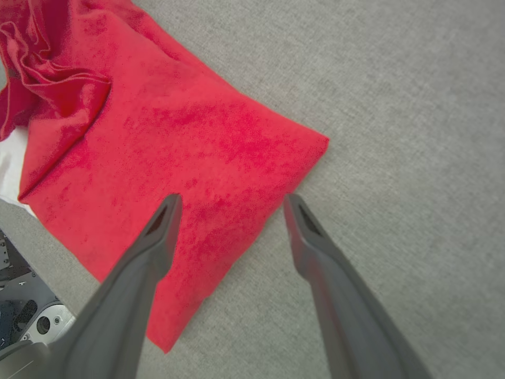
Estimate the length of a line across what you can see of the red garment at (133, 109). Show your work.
Actual size ≈ 15.6 cm
Edge pixels: (43, 225), (183, 47)
Size in the image = √((183 - 43)² + (225 - 47)²) = 226 px
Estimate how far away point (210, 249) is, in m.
0.156
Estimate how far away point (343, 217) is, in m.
0.152
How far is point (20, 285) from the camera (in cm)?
44.2
